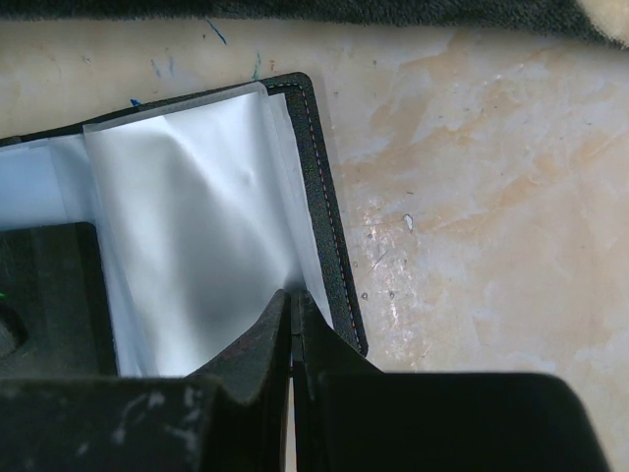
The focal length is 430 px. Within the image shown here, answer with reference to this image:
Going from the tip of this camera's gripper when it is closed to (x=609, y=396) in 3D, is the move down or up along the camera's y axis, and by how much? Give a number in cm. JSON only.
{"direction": "down", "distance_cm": 4.3}

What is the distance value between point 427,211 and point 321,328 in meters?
0.075

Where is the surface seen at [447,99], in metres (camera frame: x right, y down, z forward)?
(0.049, -0.050, 0.158)

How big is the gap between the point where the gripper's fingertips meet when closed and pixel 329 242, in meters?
0.024

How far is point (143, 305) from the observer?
5.63 inches

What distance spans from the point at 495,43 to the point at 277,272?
117 millimetres

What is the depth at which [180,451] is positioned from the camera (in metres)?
0.030

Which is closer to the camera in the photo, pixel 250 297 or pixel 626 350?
pixel 250 297

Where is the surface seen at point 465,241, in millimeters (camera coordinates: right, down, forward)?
(57, 2, 161)

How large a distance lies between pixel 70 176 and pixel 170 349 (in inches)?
2.67

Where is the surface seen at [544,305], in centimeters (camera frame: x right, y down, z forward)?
(8.9, 2.7, 16.5)

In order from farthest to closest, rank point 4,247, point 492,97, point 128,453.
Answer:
point 492,97 > point 4,247 > point 128,453

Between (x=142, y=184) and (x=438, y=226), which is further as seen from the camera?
(x=438, y=226)

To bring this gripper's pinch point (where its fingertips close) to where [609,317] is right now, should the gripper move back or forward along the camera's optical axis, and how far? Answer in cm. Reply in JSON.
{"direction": "forward", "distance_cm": 1.9}

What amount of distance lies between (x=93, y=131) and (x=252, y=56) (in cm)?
6.0

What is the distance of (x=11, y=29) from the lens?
14.2cm

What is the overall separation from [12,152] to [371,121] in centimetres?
12.6

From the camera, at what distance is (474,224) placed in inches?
6.35

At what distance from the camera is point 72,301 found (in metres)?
0.133

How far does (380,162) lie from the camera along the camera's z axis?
0.157m

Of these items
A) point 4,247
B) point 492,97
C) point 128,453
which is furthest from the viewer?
point 492,97

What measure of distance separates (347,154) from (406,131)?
0.024 m

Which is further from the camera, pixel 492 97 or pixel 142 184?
pixel 492 97

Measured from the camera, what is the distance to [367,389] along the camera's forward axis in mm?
33

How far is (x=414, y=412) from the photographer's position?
3.2 centimetres

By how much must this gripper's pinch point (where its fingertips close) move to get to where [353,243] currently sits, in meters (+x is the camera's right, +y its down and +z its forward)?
(0.021, -0.019, 0.008)

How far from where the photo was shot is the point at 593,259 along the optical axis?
0.166 metres
